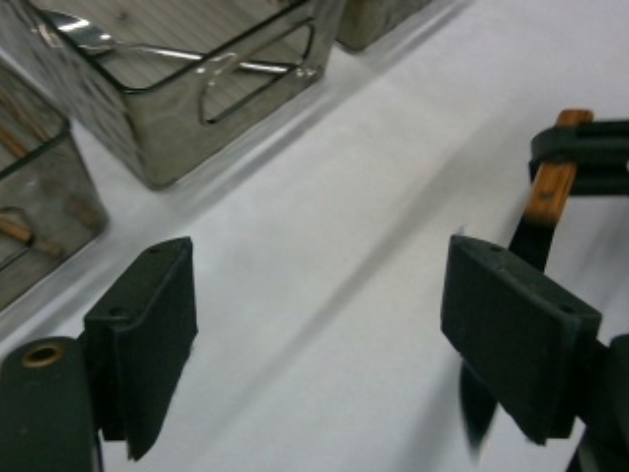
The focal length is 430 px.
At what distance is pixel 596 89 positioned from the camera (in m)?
0.347

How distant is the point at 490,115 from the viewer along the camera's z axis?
1.023 feet

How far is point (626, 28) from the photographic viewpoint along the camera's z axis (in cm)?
39.4

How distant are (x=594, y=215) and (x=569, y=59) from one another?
15.1 cm

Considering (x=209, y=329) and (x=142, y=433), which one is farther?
(x=209, y=329)

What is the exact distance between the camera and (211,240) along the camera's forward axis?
0.228m

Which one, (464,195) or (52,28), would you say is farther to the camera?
(464,195)

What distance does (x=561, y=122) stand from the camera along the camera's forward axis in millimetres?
219

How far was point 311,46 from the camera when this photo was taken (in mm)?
253

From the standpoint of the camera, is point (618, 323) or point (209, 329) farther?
point (618, 323)

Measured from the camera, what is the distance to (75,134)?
0.242 m

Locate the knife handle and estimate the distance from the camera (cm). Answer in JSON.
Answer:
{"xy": [551, 185], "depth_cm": 20.5}

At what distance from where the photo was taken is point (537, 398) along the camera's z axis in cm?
7.4

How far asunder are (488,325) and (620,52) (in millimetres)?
404

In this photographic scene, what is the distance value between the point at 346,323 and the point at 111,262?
12.5cm

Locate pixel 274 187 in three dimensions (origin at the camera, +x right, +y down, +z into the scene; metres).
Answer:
(-0.024, -0.028, 0.251)

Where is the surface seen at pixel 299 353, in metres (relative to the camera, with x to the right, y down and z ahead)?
(-0.008, 0.057, 0.210)

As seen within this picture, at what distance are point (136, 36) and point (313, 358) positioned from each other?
0.243m
